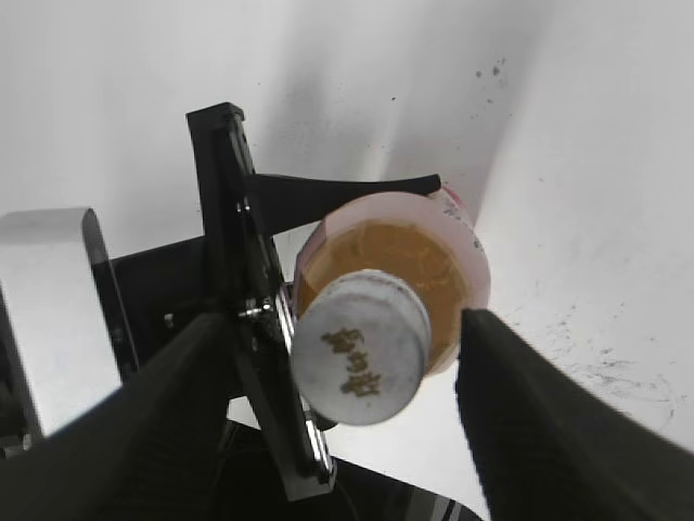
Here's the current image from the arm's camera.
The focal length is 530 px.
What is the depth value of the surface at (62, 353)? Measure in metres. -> 0.127 metres
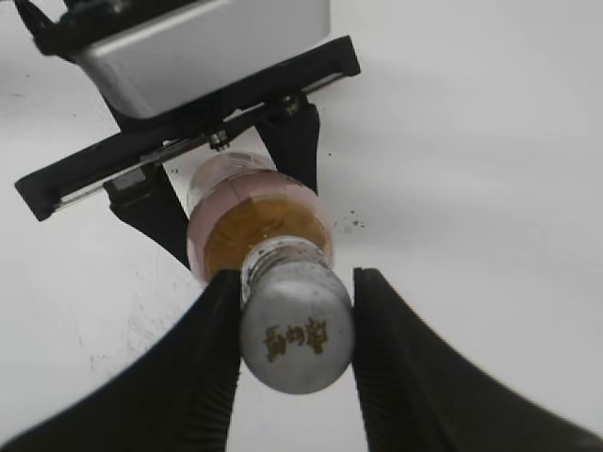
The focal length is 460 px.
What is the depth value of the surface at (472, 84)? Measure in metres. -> 0.368 metres
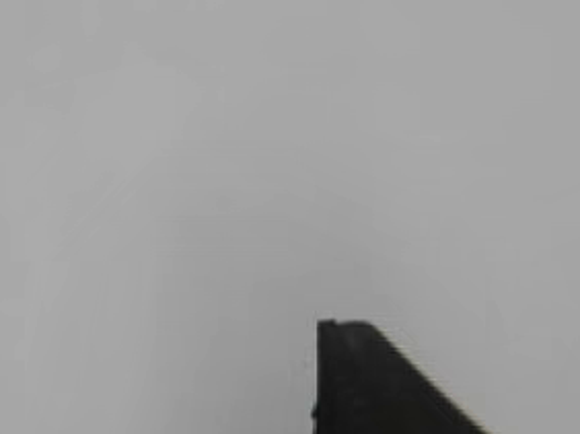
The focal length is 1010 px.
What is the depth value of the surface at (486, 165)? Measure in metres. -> 0.430 metres
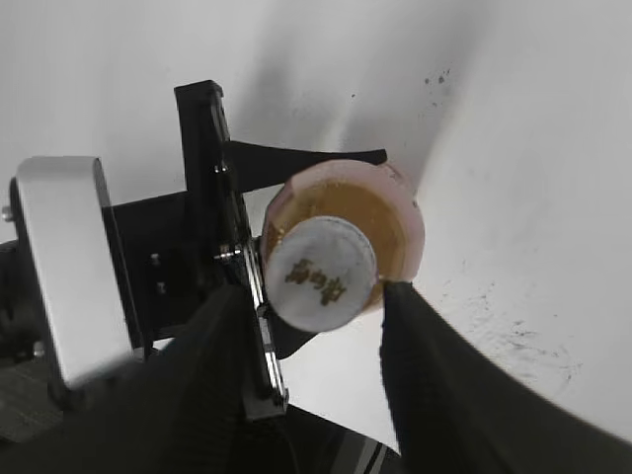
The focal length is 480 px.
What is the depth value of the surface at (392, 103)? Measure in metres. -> 0.330 metres
